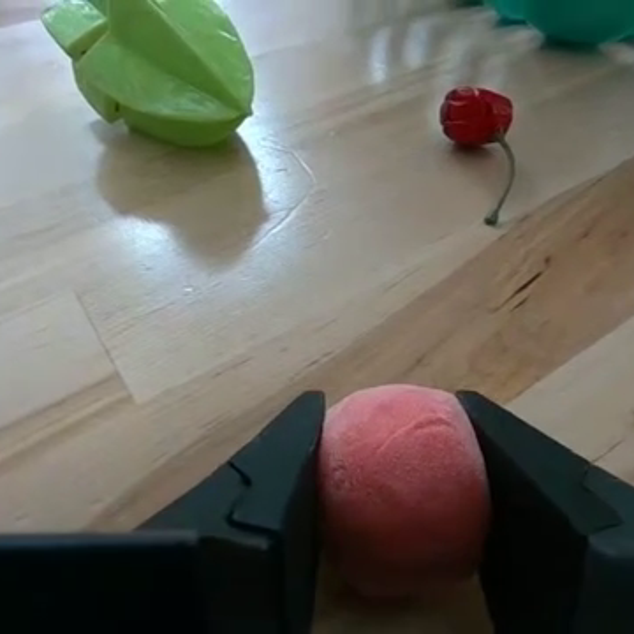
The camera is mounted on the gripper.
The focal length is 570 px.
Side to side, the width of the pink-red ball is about 1.0 in.
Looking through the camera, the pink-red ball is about 3.1 in away.
